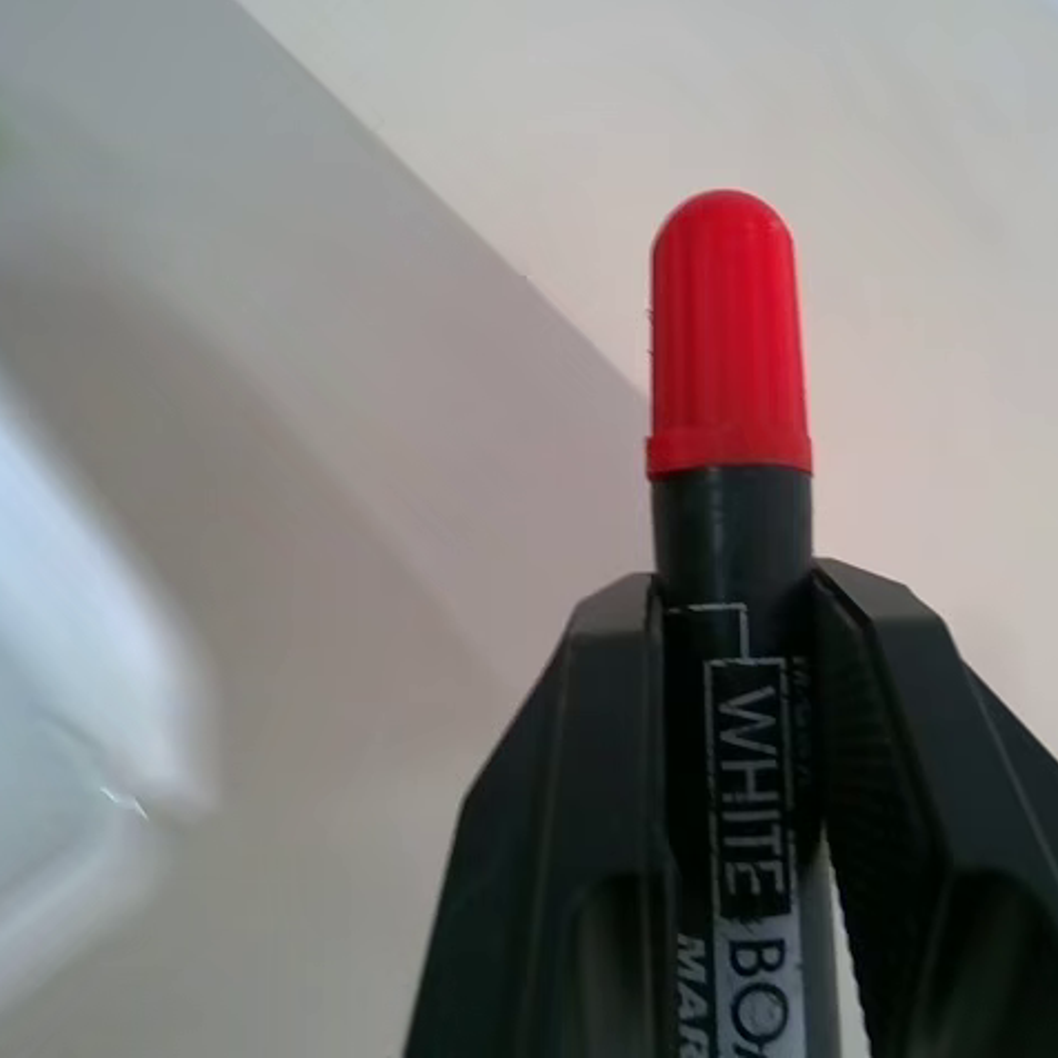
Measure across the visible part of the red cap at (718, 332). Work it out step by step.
True span ~ 1.6 cm
Edge pixels: (655, 335), (799, 329)
Span in pixels = sqrt((799 - 655)**2 + (335 - 329)**2) = 144 px
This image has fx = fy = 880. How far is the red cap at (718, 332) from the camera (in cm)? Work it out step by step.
Depth = focal length * true span / span in pixels = 880 * 1.6 / 144 = 9.8 cm
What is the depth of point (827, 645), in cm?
8.4
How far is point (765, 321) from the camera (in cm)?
9.2
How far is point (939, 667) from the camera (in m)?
0.07
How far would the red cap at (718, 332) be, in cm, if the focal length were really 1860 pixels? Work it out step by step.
Depth = focal length * true span / span in pixels = 1860 * 1.6 / 144 = 20.7 cm
